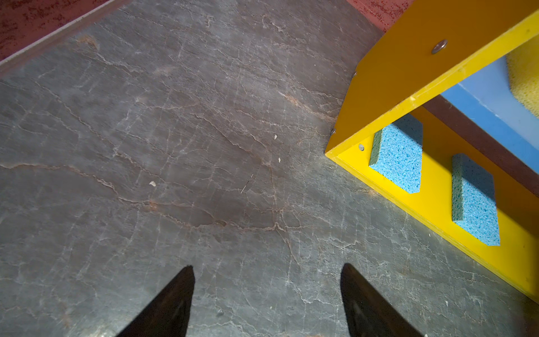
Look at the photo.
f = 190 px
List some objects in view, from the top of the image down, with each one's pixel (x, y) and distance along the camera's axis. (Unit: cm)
- yellow shelf: [435, 45], 15.5 cm
- blue sponge: [396, 154], 26.7 cm
- blue sponge: [474, 210], 28.5 cm

